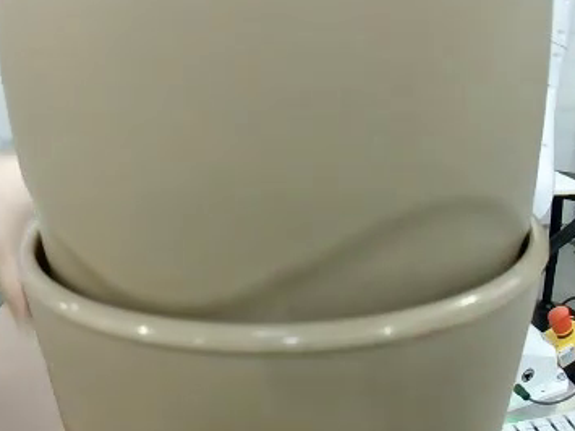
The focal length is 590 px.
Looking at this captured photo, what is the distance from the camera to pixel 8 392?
65.6cm

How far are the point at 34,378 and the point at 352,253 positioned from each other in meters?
0.742

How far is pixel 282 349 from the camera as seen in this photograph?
62mm

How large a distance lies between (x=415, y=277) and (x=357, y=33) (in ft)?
0.092

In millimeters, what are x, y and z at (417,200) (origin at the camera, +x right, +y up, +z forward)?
(14, 2, 63)

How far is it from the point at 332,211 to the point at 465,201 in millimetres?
16

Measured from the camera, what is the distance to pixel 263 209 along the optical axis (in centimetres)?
6.1

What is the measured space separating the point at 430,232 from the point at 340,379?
0.019 meters

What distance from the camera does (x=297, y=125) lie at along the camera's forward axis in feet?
0.192

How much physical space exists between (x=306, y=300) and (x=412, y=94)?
0.082ft

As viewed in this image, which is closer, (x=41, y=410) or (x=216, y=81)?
(x=216, y=81)

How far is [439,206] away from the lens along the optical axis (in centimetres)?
6.4

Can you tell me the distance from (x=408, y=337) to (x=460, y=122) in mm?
24

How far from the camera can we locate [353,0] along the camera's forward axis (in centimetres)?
5.4

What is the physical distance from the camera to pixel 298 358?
6.2cm

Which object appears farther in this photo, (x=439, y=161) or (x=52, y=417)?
(x=52, y=417)

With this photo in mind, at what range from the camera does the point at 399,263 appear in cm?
6.5

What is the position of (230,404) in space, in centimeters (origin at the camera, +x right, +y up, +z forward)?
(-0.6, -2.1, 6.4)

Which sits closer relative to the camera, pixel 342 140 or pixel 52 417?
pixel 342 140

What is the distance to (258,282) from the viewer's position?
0.064 m

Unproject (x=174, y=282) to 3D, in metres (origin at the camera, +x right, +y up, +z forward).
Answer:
(-0.013, -0.007, 0.065)
